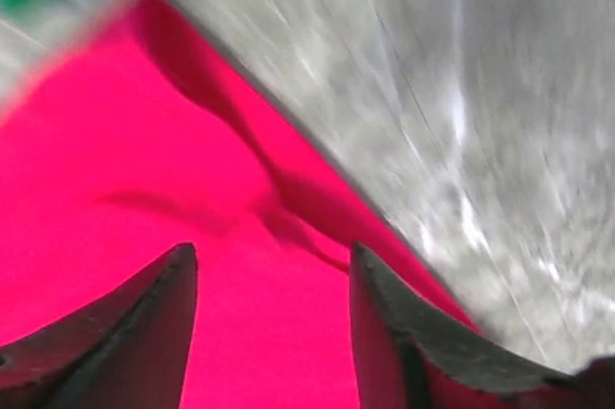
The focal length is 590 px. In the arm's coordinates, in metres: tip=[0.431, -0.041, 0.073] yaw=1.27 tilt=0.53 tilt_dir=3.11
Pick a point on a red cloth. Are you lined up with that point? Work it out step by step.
Red cloth: pixel (141, 148)
Spot straight below the gripper: (305, 176)
Error right in the image ~ -0.058 m
Error up in the image ~ 0.009 m
Image right, in the arm's axes = (cos(yaw), sin(yaw)) = (cos(1.27), sin(1.27)) = (0.296, 0.955)
Image up, in the arm's axes = (-sin(yaw), cos(yaw)) = (-0.955, 0.296)
Move = error right * image right + error up * image up = -0.058 * (0.296, 0.955) + 0.009 * (-0.955, 0.296) = (-0.026, -0.053) m
New position = tip + move = (0.431, -0.041) + (-0.026, -0.053) = (0.405, -0.094) m
Length of the move = sqrt((-0.026)**2 + (-0.053)**2) = 0.059 m
Lined up (within 0.02 m)? 0.059 >= 0.02, so no
